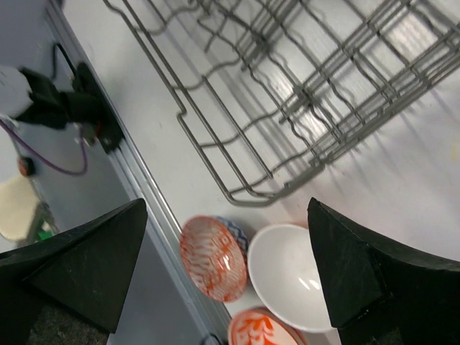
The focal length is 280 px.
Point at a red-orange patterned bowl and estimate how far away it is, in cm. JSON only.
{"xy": [211, 254], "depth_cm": 42.0}
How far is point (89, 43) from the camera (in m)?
0.568
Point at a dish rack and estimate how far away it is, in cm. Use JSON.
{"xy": [283, 83], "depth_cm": 32.2}
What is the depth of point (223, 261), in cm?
41.5
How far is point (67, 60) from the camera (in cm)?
62.2
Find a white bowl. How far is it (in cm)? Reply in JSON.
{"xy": [282, 264], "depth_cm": 34.2}
